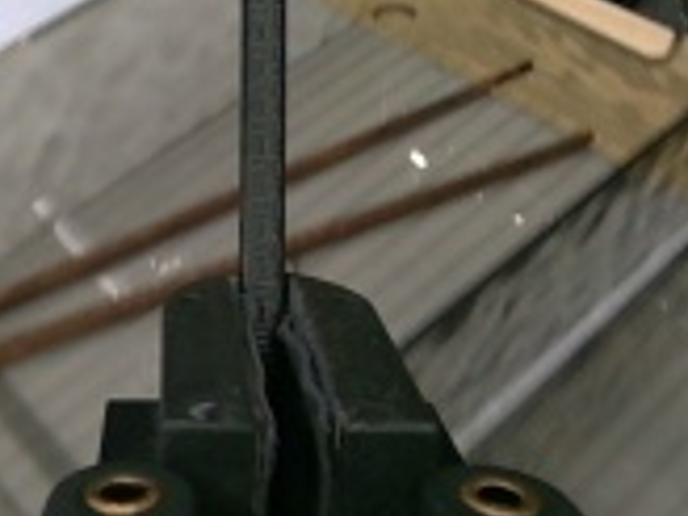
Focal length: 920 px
Input: Is the spot at (232, 471) nearer the camera than the spot at (639, 52), or is it the reverse? Answer in a sentence.
Output: Comparing the spot at (232, 471) with the spot at (639, 52), the nearer to the camera is the spot at (232, 471).
Input: Depth reading at the spot at (660, 350) in inches? Answer in a sentence.
Output: The image puts the spot at (660, 350) at a depth of 11.3 inches.
Input: The spot at (44, 203) and the spot at (111, 274): distance in inches? Answer in a sentence.
Output: A straight line from the spot at (44, 203) to the spot at (111, 274) would be 1.5 inches long.
